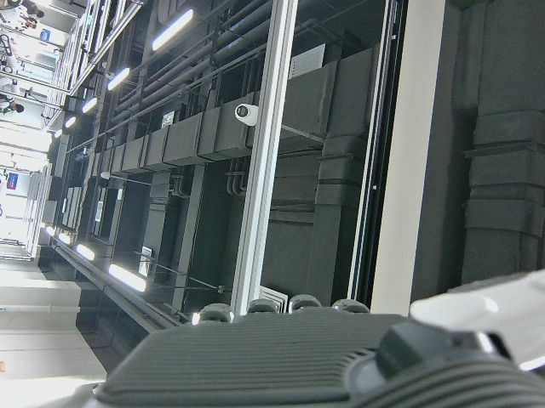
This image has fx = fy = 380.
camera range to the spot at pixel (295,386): 4 inches.
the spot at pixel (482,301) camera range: 4 inches.
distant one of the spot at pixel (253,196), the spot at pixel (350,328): The spot at pixel (253,196).
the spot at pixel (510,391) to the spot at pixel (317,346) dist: 2 inches.
